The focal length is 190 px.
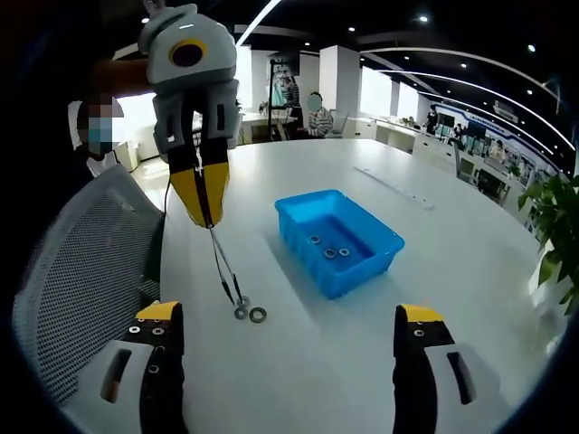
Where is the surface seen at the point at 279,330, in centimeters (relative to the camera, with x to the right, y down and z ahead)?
(-1.2, 11.5, 17.9)

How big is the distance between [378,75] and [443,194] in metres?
5.53

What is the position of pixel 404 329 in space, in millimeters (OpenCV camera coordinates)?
(56, 53, 70)

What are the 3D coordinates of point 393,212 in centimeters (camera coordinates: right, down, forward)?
(22.5, -2.0, 37.8)

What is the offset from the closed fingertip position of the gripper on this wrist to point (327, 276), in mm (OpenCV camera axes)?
(36, -4, 71)

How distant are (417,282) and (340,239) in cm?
14.3

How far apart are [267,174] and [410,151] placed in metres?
3.31

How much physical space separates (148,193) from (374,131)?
367.5cm

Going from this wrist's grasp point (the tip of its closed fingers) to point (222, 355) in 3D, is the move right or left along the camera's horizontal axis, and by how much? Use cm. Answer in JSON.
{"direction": "left", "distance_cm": 7.3}

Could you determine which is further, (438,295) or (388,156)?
(388,156)

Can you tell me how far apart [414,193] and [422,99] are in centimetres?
689.1

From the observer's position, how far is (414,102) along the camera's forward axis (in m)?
4.44

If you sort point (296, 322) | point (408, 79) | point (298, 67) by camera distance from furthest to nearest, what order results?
point (408, 79) → point (298, 67) → point (296, 322)

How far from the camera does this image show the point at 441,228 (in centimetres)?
33.1

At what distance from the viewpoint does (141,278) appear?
21.3cm

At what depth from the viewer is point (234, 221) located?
1.116ft

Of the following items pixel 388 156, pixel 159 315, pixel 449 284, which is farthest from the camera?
pixel 388 156

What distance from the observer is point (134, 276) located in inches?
7.92

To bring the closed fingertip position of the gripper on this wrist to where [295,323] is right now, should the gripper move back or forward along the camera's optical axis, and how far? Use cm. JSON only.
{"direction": "forward", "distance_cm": 6.1}

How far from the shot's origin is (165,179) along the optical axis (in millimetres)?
2460

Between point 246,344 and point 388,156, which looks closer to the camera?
point 246,344

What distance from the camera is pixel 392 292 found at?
21.5cm

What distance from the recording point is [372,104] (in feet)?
13.58

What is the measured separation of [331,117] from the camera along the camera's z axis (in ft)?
7.11

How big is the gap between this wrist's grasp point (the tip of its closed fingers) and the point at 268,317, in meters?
0.09

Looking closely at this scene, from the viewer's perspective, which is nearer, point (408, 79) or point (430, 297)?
point (430, 297)

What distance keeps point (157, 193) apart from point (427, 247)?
275.1cm
